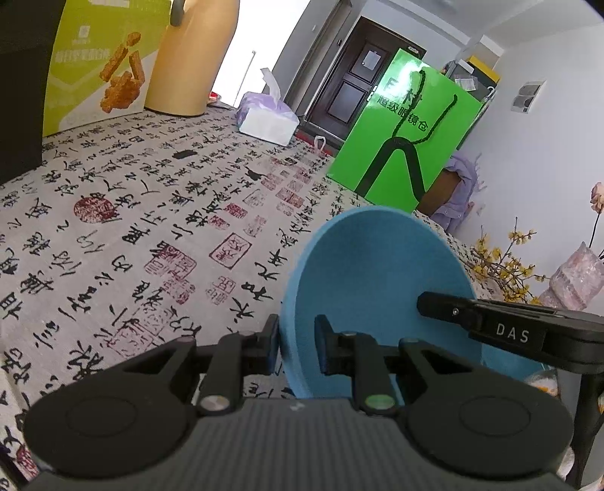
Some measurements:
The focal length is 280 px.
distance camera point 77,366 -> Its depth is about 11.5 cm.
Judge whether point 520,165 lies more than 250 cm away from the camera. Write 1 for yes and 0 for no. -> 0
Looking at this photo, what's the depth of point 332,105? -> Its depth is about 446.0 cm.
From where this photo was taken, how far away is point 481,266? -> About 52.0 cm from the camera.
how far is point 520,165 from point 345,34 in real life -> The distance is about 373.6 cm.
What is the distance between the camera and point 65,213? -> It's roughly 18.2 cm from the lens.
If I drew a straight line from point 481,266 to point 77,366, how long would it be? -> I'd say 66.3 cm.
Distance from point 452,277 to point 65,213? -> Straight line: 32.2 cm.
